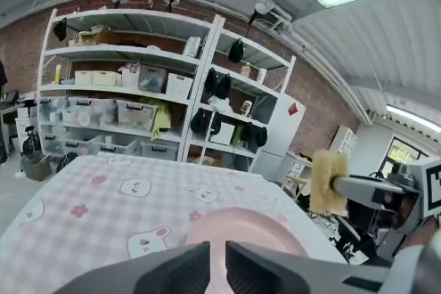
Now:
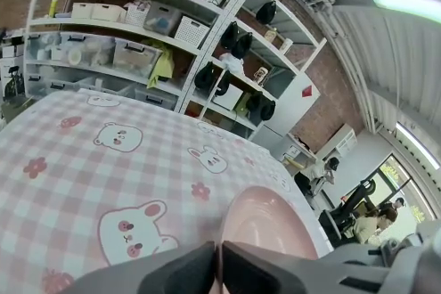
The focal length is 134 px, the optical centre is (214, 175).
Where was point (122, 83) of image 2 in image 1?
[129, 138]
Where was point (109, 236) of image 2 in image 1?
[133, 249]
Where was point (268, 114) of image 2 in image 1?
[262, 140]
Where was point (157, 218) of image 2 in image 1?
[165, 237]
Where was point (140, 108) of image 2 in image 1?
[147, 163]
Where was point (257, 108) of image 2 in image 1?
[251, 137]
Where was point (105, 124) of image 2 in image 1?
[124, 179]
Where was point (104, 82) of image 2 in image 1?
[113, 138]
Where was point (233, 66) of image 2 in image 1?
[221, 106]
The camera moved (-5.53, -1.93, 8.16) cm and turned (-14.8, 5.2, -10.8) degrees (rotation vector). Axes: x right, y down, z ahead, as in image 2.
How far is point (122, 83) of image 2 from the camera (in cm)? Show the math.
In image 1: (129, 138)
Lens distortion: too large to triangulate
Depth by eye ≈ 100.5 cm
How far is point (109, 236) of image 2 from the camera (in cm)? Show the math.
In image 1: (133, 249)
Lens distortion: too large to triangulate
Depth by eye ≈ 10.8 cm
